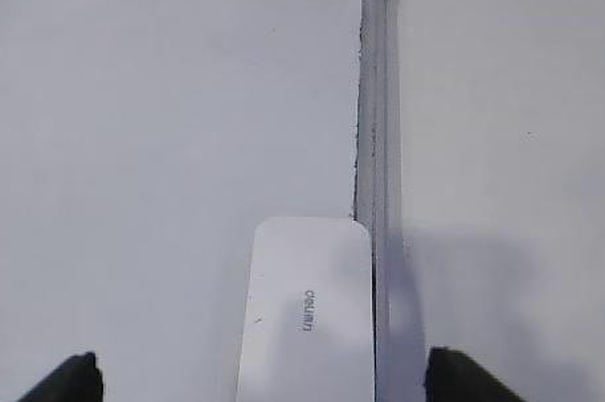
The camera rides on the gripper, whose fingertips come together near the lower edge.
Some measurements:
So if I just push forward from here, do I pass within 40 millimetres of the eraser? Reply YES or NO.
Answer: NO
